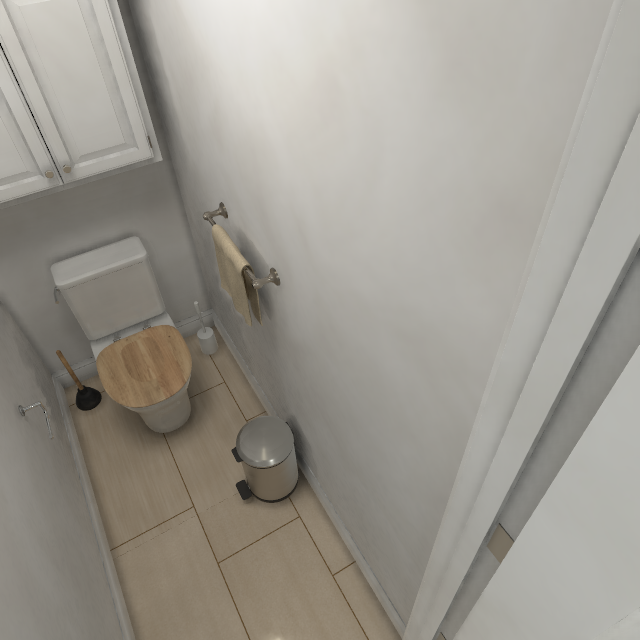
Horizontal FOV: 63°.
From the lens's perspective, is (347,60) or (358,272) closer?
(347,60)

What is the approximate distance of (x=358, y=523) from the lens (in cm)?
198.9

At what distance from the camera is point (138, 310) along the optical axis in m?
2.627

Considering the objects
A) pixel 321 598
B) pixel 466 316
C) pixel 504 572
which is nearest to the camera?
pixel 504 572

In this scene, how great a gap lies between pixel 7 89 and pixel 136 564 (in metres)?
1.918

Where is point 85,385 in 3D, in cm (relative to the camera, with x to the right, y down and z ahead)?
(-132.1, 36.9, 294.9)

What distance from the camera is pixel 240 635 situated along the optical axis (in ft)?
6.818

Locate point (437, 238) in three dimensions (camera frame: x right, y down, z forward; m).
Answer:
(0.178, -0.123, 0.792)

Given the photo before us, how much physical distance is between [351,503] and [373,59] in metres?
1.607

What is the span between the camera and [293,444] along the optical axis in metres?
2.288

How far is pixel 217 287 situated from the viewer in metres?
2.687

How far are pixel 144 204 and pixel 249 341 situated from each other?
82.1cm

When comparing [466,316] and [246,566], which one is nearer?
[466,316]

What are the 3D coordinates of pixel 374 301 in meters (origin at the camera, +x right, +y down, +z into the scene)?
(0.112, -0.038, 1.078)

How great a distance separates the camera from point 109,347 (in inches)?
99.53

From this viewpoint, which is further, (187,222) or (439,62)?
(187,222)

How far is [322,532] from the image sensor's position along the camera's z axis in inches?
92.15

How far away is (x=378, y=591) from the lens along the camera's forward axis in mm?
2086

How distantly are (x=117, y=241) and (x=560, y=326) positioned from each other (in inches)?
95.29

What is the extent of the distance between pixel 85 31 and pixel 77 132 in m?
0.343

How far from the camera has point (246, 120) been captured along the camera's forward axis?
1326 mm

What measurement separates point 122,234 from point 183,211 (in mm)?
314

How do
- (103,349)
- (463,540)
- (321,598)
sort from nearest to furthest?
(463,540) → (321,598) → (103,349)
